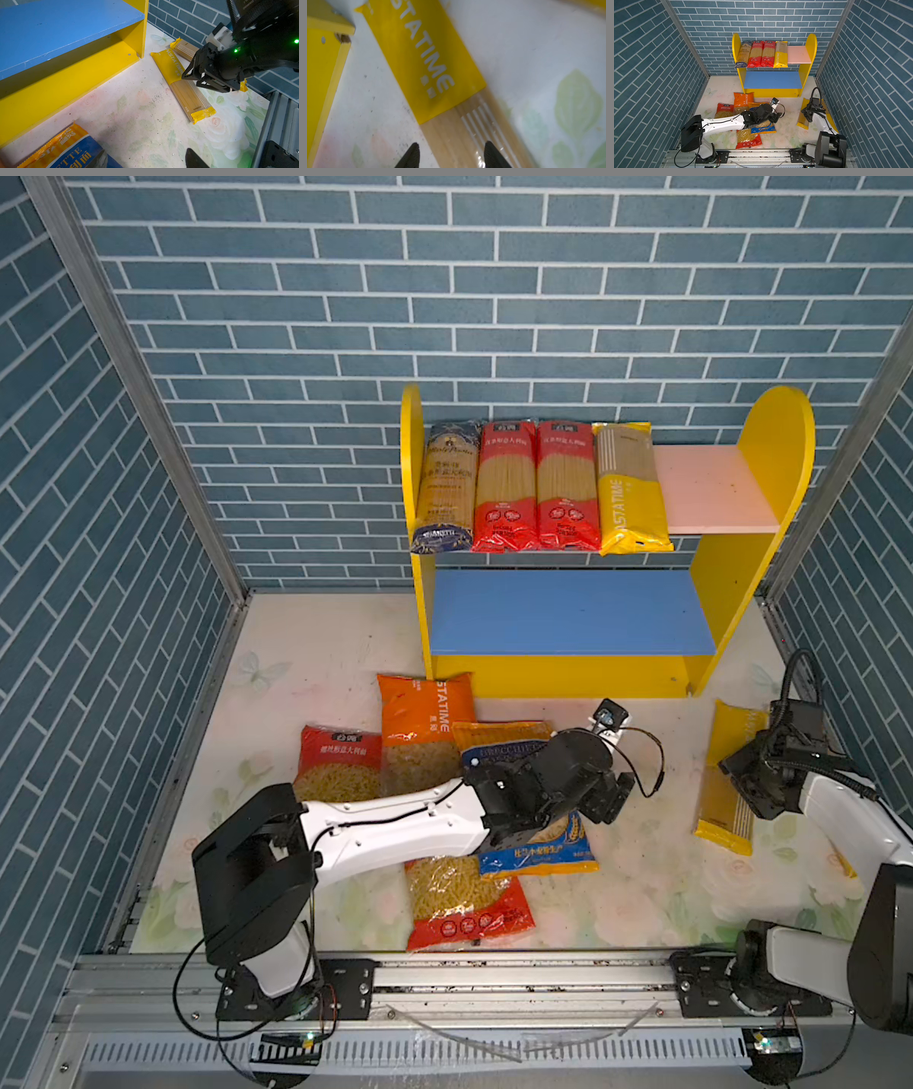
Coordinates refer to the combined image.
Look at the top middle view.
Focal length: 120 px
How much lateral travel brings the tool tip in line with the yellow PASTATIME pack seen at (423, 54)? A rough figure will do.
3 cm to the left.
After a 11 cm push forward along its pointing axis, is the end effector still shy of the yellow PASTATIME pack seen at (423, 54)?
No.
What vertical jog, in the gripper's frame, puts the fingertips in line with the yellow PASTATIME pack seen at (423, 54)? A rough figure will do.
5 cm up.
